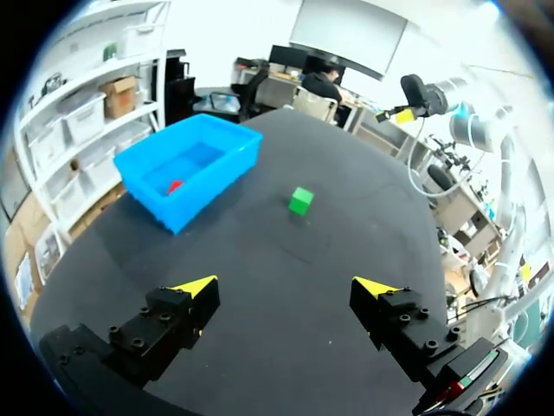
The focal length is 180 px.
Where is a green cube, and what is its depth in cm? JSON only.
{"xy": [300, 199], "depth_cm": 29.1}
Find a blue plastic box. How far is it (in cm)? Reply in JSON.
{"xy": [204, 151], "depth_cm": 35.7}
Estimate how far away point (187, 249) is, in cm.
21.1
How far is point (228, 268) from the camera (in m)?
0.212
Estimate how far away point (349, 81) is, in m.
2.168
